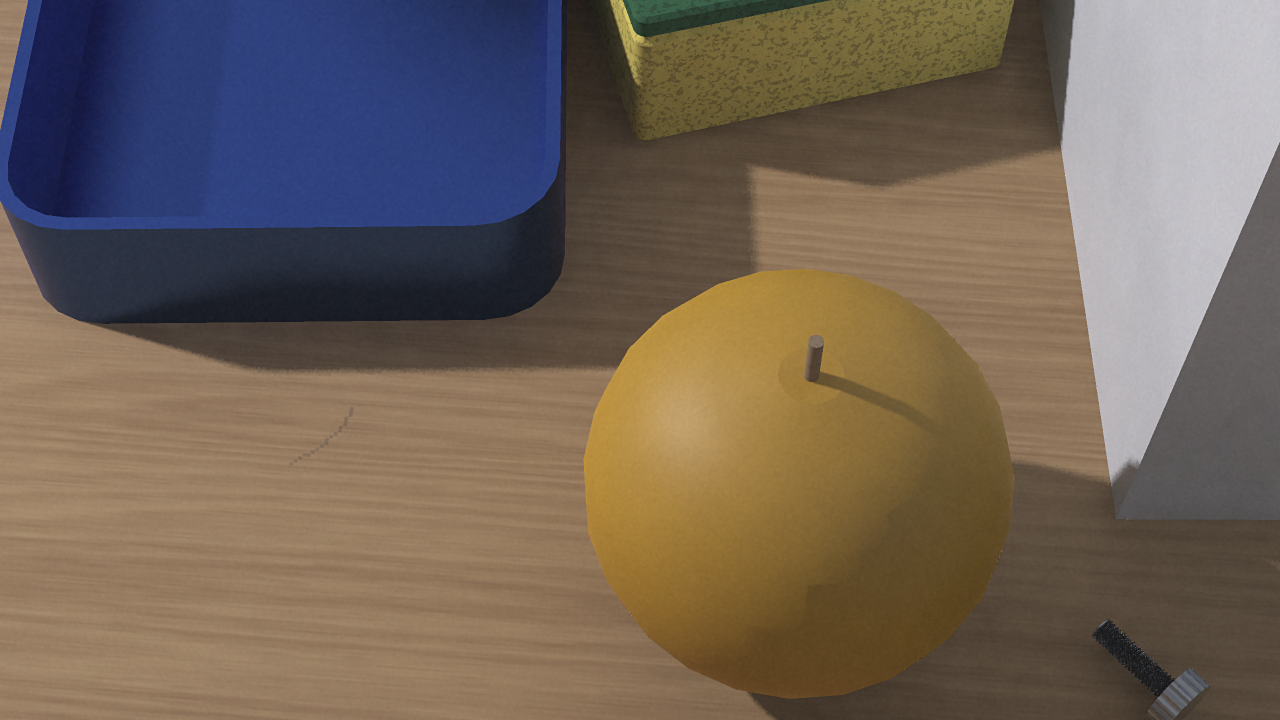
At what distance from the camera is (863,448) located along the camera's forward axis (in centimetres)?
31.3

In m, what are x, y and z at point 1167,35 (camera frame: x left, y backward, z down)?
(-0.095, -0.348, -0.058)

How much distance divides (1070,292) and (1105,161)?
33 millimetres

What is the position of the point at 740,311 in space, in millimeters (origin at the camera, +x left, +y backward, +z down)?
(-17, -330, -8)

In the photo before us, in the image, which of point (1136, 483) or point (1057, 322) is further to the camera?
point (1057, 322)

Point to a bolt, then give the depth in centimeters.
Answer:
(1152, 675), 35.7 centimeters

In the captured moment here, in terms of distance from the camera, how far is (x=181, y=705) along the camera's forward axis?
36.2 centimetres

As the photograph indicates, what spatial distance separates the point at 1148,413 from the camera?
1.180ft

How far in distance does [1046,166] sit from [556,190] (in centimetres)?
11.5

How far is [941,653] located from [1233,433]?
68 millimetres

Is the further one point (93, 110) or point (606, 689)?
point (93, 110)

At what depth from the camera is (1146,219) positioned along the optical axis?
1.186 feet

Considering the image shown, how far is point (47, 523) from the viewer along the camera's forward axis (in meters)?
0.38

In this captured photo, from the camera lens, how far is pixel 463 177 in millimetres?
427

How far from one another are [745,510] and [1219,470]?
0.355 feet

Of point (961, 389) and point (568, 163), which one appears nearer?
point (961, 389)

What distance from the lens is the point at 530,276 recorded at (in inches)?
15.84

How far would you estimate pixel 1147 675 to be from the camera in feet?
1.17
